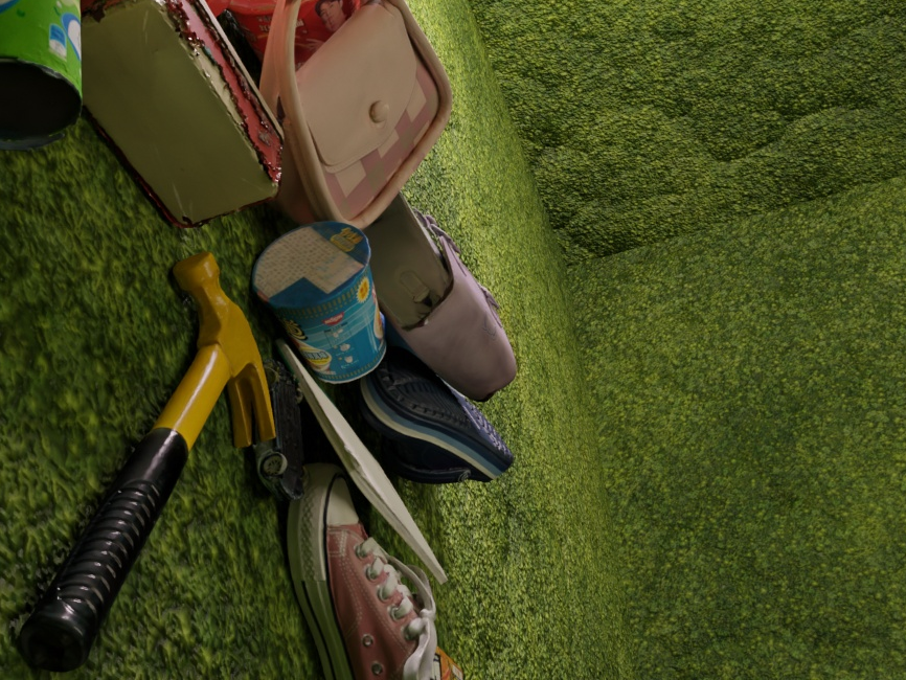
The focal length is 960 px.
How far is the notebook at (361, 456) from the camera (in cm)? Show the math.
Edges: (277, 339), (440, 583)
Real size across the view ≈ 24.1 cm
Size in pixels = √((440 - 277)² + (583 - 339)²) = 293 px
Distance = focal length · real size / size in pixels = 960 · 24.1 / 293 = 79.0 cm
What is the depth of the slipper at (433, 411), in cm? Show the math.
Edges: (367, 375), (488, 481)
Real size across the view ≈ 15.9 cm
Size in pixels = √((488 - 367)² + (481 - 375)²) = 161 px
Distance = focal length · real size / size in pixels = 960 · 15.9 / 161 = 94.8 cm
